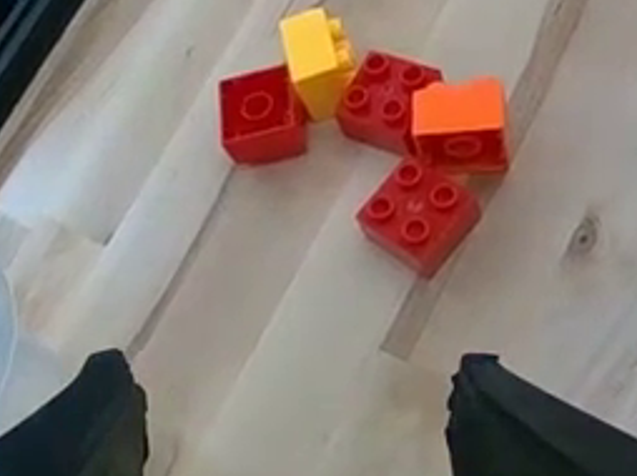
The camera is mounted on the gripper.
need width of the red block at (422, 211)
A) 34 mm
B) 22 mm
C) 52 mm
A) 34 mm
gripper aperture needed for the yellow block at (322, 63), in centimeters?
2.6 cm
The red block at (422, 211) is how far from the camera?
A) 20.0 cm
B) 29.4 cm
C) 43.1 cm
B) 29.4 cm
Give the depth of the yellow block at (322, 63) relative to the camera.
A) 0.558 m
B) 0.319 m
B) 0.319 m
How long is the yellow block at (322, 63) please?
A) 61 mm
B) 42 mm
B) 42 mm
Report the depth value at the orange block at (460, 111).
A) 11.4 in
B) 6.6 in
A) 11.4 in
